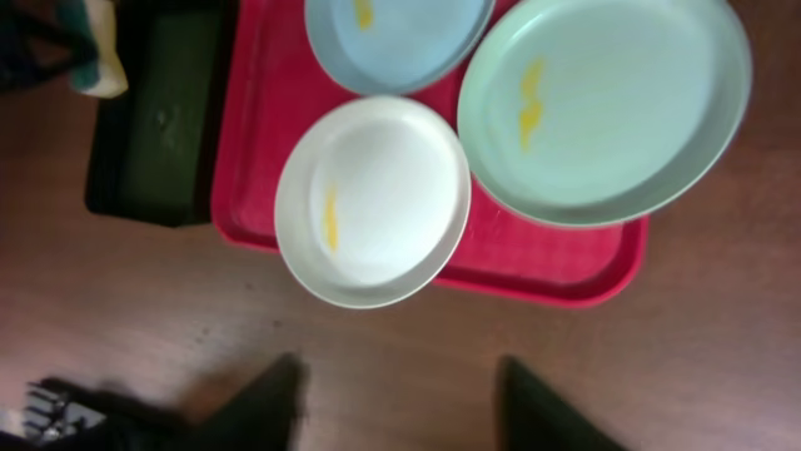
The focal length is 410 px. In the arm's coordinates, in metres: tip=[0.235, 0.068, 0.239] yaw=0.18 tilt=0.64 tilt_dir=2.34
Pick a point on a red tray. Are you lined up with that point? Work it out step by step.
Red tray: at (523, 261)
Spot straight below the gripper: (516, 296)
Offset right in the picture ≈ 0.004 m
Offset up in the picture ≈ 0.027 m
Picture right, in the arm's axes = (cos(yaw), sin(yaw)) = (cos(0.18), sin(0.18)) = (0.984, 0.179)
Picture up, in the arm's axes = (-sin(yaw), cos(yaw)) = (-0.179, 0.984)
Move = offset right × picture right + offset up × picture up = 0.004 × (0.984, 0.179) + 0.027 × (-0.179, 0.984) = (-0.001, 0.027) m
Goal = tip + move = (0.235, 0.068) + (-0.001, 0.027) = (0.234, 0.095) m
Length of the move = √((-0.001)² + 0.027²) = 0.027 m
Lined up (within 0.02 m)? 0.027 ≥ 0.02, so no
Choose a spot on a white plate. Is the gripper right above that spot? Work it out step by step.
White plate: at (373, 194)
Spot straight below the gripper: (516, 296)
Offset right in the picture ≈ -0.125 m
Offset up in the picture ≈ 0.087 m
Picture right, in the arm's axes = (cos(yaw), sin(yaw)) = (cos(0.18), sin(0.18)) = (0.984, 0.179)
Picture up, in the arm's axes = (-sin(yaw), cos(yaw)) = (-0.179, 0.984)
Move = offset right × picture right + offset up × picture up = -0.125 × (0.984, 0.179) + 0.087 × (-0.179, 0.984) = (-0.139, 0.063) m
Goal = tip + move = (0.235, 0.068) + (-0.139, 0.063) = (0.096, 0.131) m
Length of the move = √((-0.139)² + 0.063²) = 0.153 m
Lined up (within 0.02 m)? 0.153 ≥ 0.02, so no
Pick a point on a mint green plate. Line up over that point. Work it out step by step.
Mint green plate: at (607, 85)
Spot straight below the gripper: (516, 296)
Offset right in the picture ≈ 0.069 m
Offset up in the picture ≈ 0.156 m
Picture right, in the arm's axes = (cos(yaw), sin(yaw)) = (cos(0.18), sin(0.18)) = (0.984, 0.179)
Picture up, in the arm's axes = (-sin(yaw), cos(yaw)) = (-0.179, 0.984)
Move = offset right × picture right + offset up × picture up = 0.069 × (0.984, 0.179) + 0.156 × (-0.179, 0.984) = (0.040, 0.166) m
Goal = tip + move = (0.235, 0.068) + (0.040, 0.166) = (0.275, 0.234) m
Length of the move = √(0.040² + 0.166²) = 0.171 m
Lined up already (within 0.02 m)? 0.171 ≥ 0.02, so no
